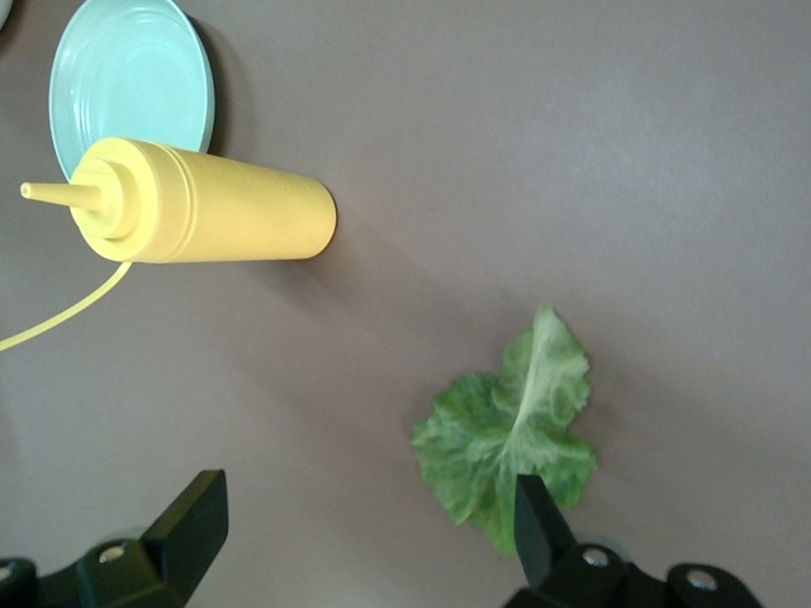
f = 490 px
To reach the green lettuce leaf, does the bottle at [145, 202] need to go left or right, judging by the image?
right

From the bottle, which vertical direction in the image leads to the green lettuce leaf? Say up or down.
down

